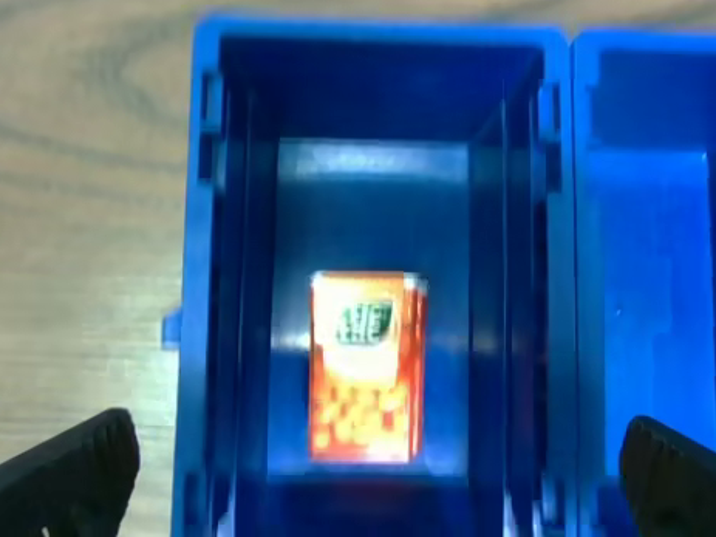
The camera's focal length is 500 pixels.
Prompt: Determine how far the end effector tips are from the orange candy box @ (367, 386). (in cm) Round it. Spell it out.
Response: six centimetres

